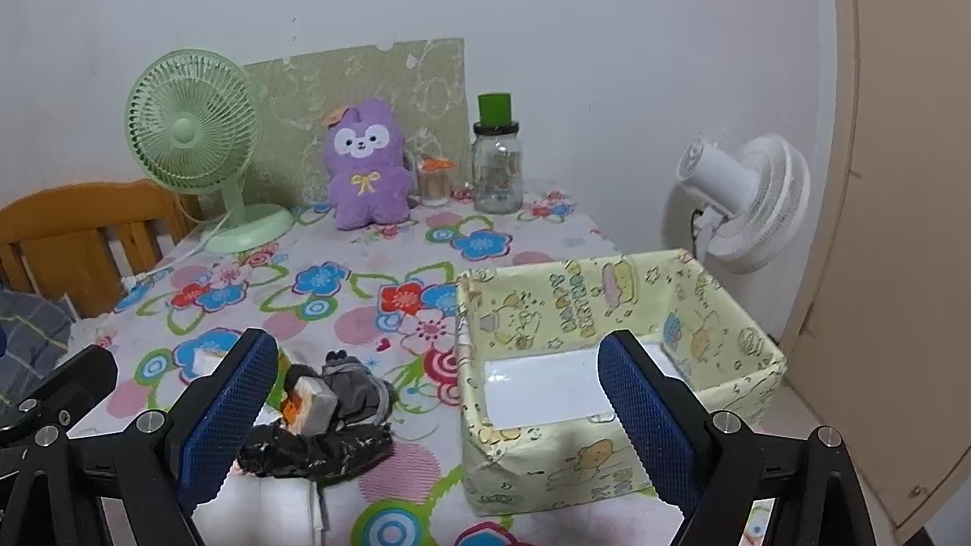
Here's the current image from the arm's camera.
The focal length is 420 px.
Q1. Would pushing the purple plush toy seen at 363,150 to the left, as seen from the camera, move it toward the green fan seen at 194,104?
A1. Yes.

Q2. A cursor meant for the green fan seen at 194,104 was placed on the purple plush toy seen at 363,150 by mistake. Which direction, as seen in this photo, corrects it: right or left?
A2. Left.

